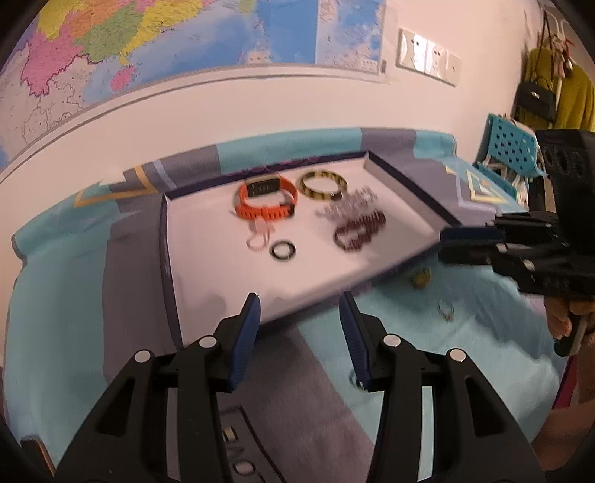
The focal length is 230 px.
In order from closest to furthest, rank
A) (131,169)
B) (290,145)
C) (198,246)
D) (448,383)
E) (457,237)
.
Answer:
1. (448,383)
2. (457,237)
3. (198,246)
4. (131,169)
5. (290,145)

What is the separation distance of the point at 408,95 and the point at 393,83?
55 millimetres

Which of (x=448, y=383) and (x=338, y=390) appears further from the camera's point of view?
(x=338, y=390)

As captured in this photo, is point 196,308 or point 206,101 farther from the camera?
point 206,101

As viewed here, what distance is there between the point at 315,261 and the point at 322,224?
5.1 centimetres

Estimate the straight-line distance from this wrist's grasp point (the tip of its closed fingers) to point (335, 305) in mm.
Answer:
54

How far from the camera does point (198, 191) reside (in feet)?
0.812

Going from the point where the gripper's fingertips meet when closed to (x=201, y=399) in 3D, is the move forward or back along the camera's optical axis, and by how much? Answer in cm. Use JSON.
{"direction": "back", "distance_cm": 8.2}

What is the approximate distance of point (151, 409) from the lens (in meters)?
0.044

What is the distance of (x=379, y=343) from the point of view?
0.076 metres

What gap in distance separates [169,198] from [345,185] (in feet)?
0.719

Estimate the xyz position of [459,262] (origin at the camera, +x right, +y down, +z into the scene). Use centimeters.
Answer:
(11.4, 1.6, 13.4)

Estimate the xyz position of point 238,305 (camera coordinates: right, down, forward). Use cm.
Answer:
(-4.8, 5.2, 17.2)

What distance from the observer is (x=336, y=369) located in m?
0.142

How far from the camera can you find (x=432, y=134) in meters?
0.460

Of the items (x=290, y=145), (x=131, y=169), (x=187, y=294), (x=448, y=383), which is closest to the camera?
(x=448, y=383)

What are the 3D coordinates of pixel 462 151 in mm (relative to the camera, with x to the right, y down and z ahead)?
(561, -305, 596)

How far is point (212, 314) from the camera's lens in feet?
0.539

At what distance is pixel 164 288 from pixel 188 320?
33 millimetres

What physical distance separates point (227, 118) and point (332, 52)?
0.651 ft

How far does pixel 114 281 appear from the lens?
0.172 m

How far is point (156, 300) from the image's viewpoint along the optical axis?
167 mm

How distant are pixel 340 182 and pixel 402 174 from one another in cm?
8.8

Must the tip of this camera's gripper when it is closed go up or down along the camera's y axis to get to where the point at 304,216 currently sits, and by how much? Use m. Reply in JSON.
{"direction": "up", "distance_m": 0.060}

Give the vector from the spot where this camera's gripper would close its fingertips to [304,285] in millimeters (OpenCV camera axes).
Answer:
(5, 4, 59)

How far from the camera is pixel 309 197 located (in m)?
0.275

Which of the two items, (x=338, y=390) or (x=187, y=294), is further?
(x=187, y=294)
